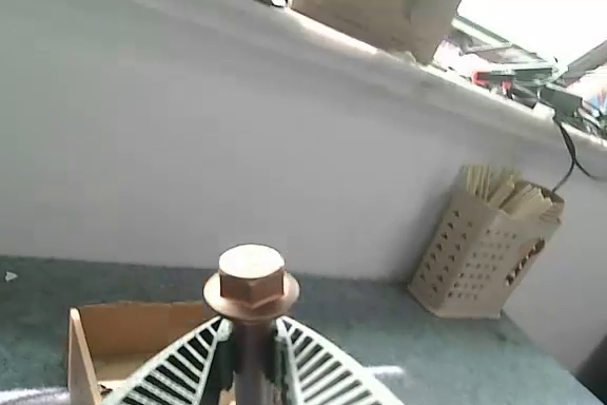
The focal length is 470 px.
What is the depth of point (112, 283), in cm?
46.1
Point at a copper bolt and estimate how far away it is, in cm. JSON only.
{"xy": [252, 289], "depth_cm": 10.9}
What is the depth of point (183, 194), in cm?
47.5
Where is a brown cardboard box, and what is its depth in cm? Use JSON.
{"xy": [411, 25], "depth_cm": 48.9}
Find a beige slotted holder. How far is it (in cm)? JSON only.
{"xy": [482, 252], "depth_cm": 60.4}
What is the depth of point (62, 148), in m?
0.40
